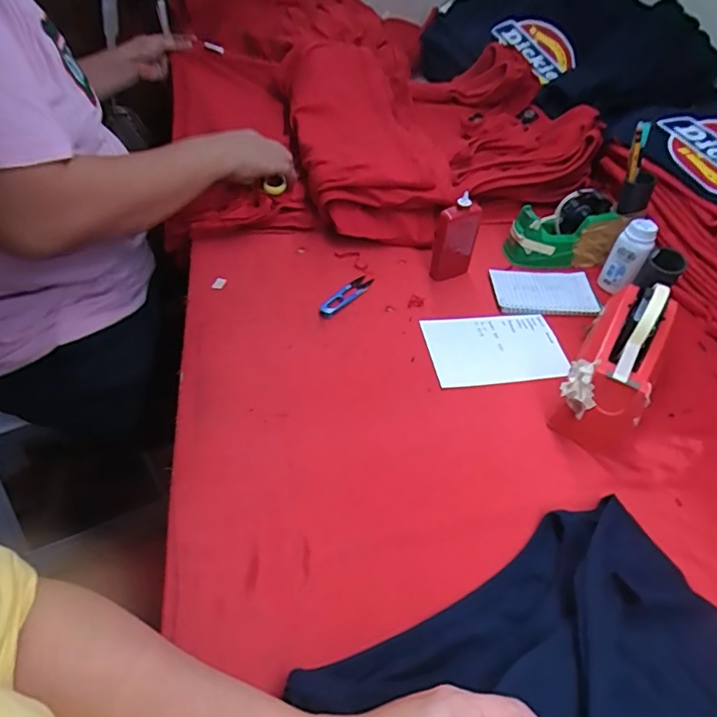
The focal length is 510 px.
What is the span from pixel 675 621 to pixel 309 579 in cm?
28.9

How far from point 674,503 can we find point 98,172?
0.676 m

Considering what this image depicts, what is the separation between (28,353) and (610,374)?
2.289 feet

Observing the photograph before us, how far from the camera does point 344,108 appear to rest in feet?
2.882

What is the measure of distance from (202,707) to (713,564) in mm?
435

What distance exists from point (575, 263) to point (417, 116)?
16.09 inches

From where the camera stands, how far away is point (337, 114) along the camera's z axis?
0.861 m

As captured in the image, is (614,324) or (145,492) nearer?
(614,324)

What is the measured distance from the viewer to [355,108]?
0.901 meters

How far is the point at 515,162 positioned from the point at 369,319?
42.1 centimetres

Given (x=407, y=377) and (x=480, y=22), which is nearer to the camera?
(x=407, y=377)

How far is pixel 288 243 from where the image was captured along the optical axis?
740mm

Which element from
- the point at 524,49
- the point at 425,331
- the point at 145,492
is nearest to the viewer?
the point at 425,331

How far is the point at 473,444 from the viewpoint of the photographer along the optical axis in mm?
536

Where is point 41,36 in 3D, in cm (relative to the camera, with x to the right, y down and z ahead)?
(-34.6, -35.2, 56.0)

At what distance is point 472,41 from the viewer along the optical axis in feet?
3.927

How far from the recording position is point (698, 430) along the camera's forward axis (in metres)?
0.557

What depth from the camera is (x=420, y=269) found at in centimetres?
73.0

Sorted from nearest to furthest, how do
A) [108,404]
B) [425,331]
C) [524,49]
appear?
1. [425,331]
2. [108,404]
3. [524,49]

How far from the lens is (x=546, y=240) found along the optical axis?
72.7 cm

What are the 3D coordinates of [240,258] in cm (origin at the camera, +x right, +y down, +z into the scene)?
(-16.5, -14.1, 72.0)

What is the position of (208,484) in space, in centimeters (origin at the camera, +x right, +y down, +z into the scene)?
(-13.8, 11.6, 47.2)

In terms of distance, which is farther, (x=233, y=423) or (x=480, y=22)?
(x=480, y=22)
